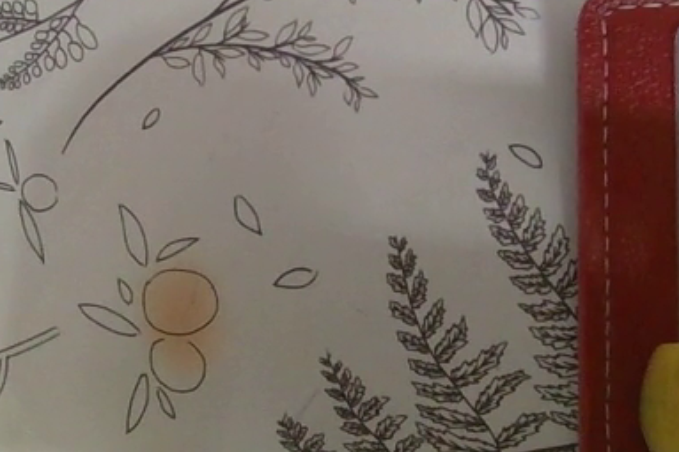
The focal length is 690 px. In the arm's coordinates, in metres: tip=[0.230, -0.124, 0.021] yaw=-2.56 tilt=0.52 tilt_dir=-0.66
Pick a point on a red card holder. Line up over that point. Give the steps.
Red card holder: pixel (632, 22)
Going straight down, the gripper lands at: (320, 357)
Error right in the picture ~ 0.044 m
Error up in the picture ~ 0.047 m
Picture right, in the arm's axes = (cos(yaw), sin(yaw)) = (cos(-2.56), sin(-2.56)) = (-0.836, -0.549)
Picture up, in the arm's axes = (-sin(yaw), cos(yaw)) = (0.549, -0.836)
Move = error right * picture right + error up * picture up = 0.044 * (-0.836, -0.549) + 0.047 * (0.549, -0.836) = (-0.011, -0.063) m
Goal = tip + move = (0.230, -0.124) + (-0.011, -0.063) = (0.219, -0.187) m
Length of the move = sqrt((-0.011)**2 + (-0.063)**2) = 0.064 m
Lined up before the move (within 0.02 m)? 0.064 >= 0.02, so no
